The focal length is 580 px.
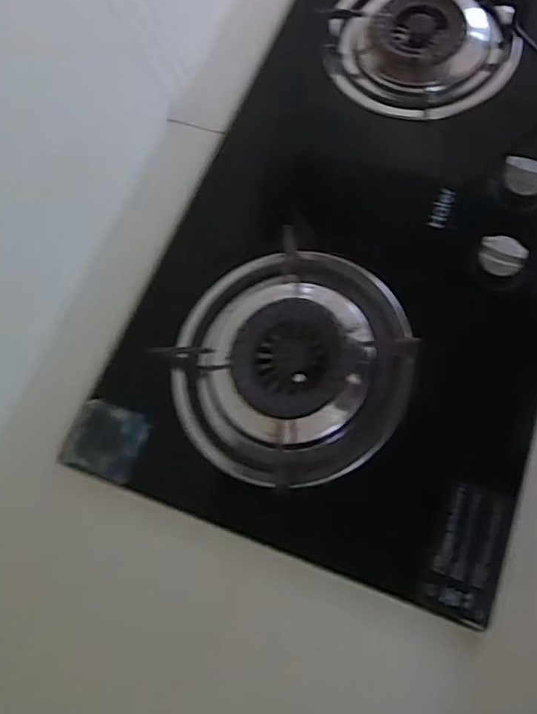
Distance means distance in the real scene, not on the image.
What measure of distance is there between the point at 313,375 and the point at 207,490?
13.5 cm

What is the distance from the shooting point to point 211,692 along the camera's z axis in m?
0.514

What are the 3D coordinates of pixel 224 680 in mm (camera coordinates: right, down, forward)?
(-26, 255, 522)

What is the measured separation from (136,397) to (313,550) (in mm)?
217

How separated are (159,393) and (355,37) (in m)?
0.451

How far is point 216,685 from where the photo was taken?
517 mm

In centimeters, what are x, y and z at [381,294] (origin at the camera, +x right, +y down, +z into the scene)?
(11.4, -6.5, 53.9)

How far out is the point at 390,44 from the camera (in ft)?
1.920

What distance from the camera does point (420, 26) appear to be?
22.90 inches

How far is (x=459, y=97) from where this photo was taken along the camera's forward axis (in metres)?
0.576

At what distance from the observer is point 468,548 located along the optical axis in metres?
0.480

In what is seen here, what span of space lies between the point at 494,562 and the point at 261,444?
222 millimetres

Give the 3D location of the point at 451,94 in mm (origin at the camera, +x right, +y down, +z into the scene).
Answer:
(204, -293, 576)

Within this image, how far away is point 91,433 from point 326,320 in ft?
0.779

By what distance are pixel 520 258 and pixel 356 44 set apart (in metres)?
0.334

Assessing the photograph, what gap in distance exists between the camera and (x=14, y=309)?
0.651m

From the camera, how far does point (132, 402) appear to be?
1.900 feet

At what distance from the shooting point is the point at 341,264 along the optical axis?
0.557 meters
